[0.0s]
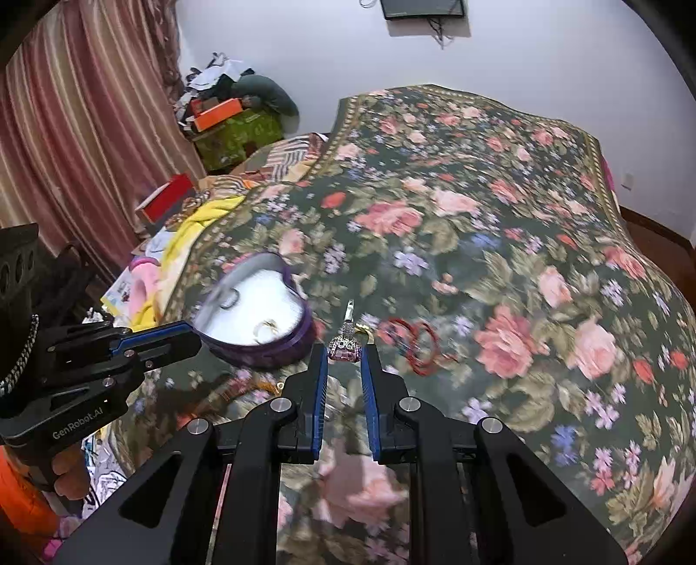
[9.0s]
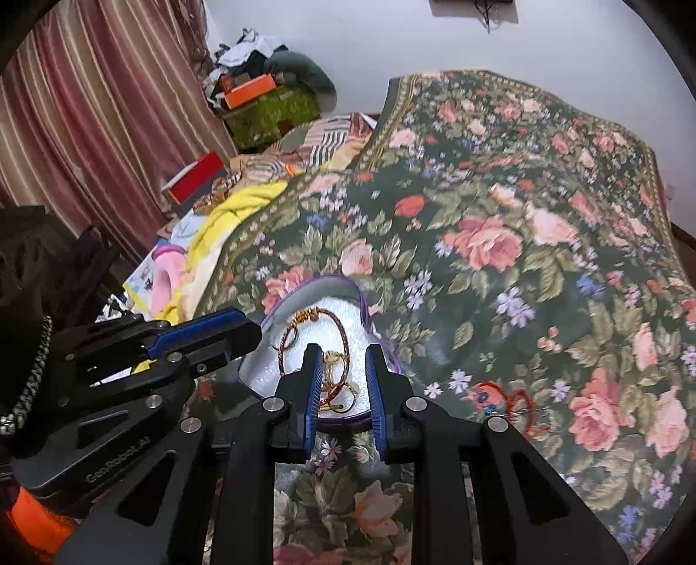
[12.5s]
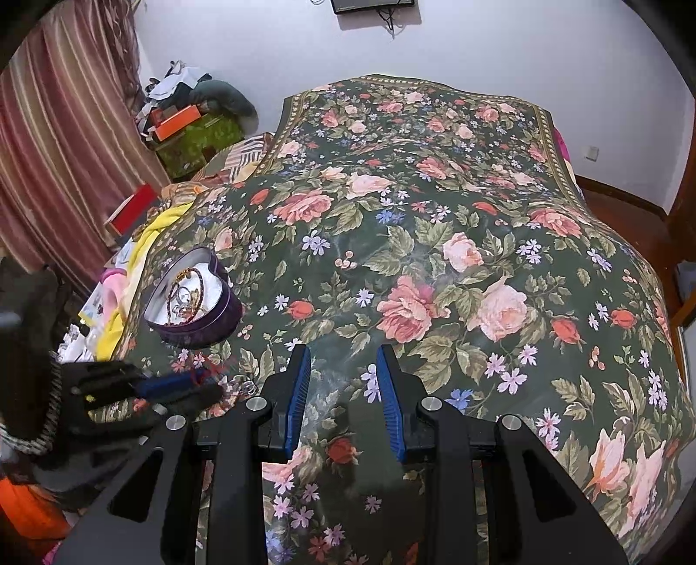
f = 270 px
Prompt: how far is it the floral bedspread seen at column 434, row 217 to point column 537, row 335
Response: Approximately 138 mm

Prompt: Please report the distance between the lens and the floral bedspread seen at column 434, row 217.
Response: Approximately 222 mm

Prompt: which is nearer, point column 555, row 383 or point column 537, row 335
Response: Point column 555, row 383

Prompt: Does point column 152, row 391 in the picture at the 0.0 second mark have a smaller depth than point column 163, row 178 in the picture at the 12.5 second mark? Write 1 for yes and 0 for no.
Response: 1

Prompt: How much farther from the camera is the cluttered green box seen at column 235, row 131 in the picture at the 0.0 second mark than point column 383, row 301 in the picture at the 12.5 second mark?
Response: 1071 mm

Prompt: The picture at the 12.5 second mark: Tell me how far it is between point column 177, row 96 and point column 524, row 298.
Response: Approximately 1798 mm

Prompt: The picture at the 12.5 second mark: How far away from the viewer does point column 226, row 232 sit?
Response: Approximately 305 mm

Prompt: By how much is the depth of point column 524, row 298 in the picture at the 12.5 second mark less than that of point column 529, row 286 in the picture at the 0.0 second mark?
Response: 35 mm

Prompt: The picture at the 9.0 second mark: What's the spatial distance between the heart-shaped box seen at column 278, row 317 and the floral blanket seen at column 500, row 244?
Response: Approximately 176 mm

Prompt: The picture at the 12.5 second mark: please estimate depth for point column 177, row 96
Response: Approximately 1055 mm

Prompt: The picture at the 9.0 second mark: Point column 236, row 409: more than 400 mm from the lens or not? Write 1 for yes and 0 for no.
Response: 0

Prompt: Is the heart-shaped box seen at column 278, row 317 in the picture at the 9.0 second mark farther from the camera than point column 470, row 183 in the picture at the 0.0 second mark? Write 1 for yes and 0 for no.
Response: 0

